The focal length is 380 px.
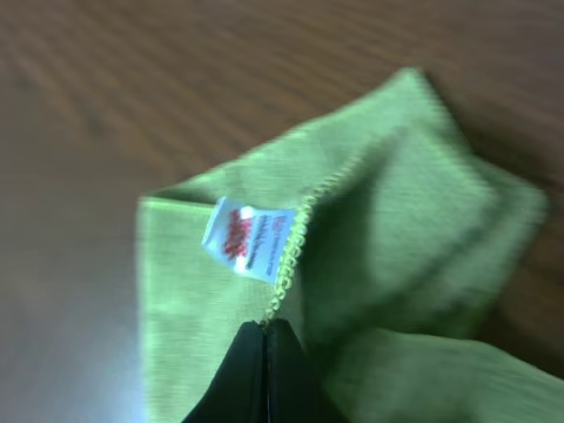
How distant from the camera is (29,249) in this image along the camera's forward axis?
0.738 ft

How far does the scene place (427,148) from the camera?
161mm

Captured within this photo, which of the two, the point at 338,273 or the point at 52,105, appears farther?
the point at 52,105

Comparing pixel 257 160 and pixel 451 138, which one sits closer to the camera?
pixel 451 138

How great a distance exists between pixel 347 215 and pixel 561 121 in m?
0.090

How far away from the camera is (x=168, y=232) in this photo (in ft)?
0.641

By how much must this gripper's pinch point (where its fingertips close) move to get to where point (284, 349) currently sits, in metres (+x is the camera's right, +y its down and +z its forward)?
(0.006, -0.007, -0.019)

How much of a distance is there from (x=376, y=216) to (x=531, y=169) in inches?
2.43

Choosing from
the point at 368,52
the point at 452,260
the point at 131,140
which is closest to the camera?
the point at 452,260

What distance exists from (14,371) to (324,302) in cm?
18.9

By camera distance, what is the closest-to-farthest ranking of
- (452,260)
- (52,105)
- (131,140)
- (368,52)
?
(452,260)
(368,52)
(131,140)
(52,105)

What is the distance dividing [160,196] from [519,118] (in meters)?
0.171

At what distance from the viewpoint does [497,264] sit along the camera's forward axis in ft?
0.495

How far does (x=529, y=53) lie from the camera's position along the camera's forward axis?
16.1cm

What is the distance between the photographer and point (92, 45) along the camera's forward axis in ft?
0.788

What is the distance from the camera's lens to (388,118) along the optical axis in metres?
0.173

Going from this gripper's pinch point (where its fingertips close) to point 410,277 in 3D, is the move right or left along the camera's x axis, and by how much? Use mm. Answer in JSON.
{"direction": "right", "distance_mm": 57}

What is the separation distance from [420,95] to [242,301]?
12.2 cm

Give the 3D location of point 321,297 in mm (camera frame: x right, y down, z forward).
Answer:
(16, 37, 163)

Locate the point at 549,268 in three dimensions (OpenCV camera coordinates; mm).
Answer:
(99, 21, 147)

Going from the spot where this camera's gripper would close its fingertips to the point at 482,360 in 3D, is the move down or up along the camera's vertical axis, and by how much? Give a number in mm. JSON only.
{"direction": "down", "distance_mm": 20}

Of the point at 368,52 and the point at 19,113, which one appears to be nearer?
the point at 368,52

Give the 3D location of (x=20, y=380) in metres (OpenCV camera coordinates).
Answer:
(-0.151, 0.098, 0.210)

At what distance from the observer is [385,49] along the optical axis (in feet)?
0.590

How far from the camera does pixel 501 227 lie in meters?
0.151

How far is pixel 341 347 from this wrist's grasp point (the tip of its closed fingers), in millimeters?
74

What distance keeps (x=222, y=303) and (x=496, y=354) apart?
0.370 feet
